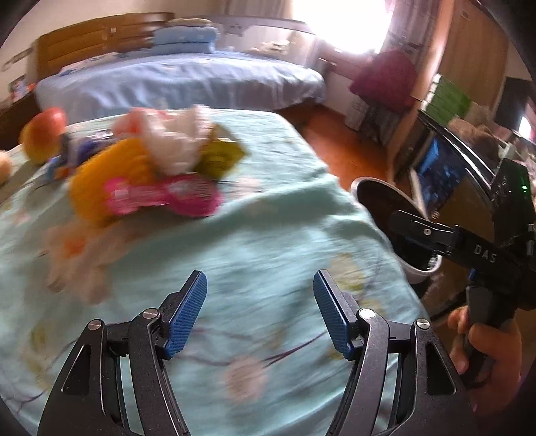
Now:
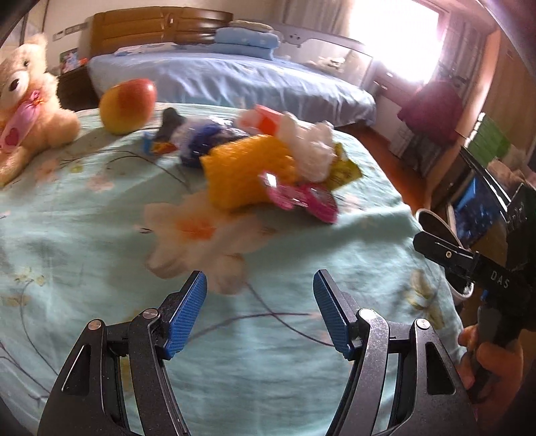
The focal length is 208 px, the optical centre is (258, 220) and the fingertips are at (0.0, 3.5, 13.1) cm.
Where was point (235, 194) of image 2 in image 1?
[93, 208]
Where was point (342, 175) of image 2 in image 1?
[221, 158]
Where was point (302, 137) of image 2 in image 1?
[158, 130]
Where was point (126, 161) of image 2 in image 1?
[38, 191]
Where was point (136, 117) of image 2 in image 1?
[49, 146]
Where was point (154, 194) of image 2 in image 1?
[52, 219]
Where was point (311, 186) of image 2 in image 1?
[176, 179]
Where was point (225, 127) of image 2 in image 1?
[103, 139]
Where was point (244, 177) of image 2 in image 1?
[97, 189]
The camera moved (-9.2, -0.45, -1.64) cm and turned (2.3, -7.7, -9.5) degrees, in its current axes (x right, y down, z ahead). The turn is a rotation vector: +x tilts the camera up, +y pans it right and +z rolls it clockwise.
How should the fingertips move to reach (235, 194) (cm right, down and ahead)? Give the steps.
In image 1: (93, 208)
Lens distortion: too large to triangulate
Estimated depth ≈ 16.4 cm
Right of the camera = (x - centre x) × depth / focal length = (235 - 258) × 16.4 / 208 = -1.8 cm
Down from the camera = (y - centre y) × depth / focal length = (194 - 220) × 16.4 / 208 = -2.0 cm
From the fingertips = (right, down, depth) - fingertips = (-1.8, -2.0, 16.4) - (0.0, 3.5, 13.1) = (-1.8, -5.5, 3.3) cm
Would closing now pinch that exact spot? no
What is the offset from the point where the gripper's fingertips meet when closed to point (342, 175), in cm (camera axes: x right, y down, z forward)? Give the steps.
In image 1: (221, 158)
Lens distortion: too large to triangulate
Estimated depth ≈ 21.0 cm
Right of the camera ≈ 9.2 cm
Down from the camera ≈ -4.9 cm
From the fingertips = (right, down, depth) - fingertips = (9.2, -4.9, 21.0) - (0.0, 3.5, 13.1) = (9.2, -8.4, 7.9) cm
Would closing now pinch that exact spot? no
